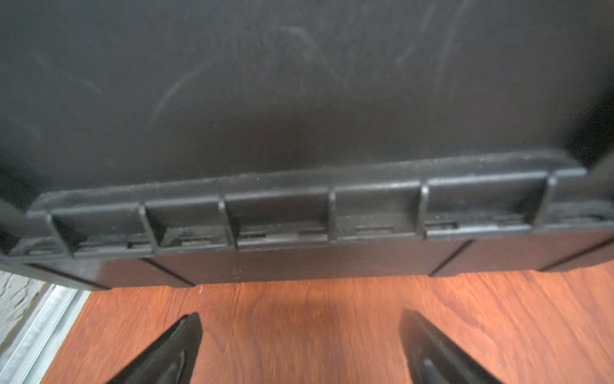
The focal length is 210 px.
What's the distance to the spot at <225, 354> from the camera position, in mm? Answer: 140
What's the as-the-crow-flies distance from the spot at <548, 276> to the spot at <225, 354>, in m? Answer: 0.220
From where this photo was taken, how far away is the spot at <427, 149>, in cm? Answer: 5.6
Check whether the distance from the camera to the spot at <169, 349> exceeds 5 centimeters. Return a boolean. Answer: true
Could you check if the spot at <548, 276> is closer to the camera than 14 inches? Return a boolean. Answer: true
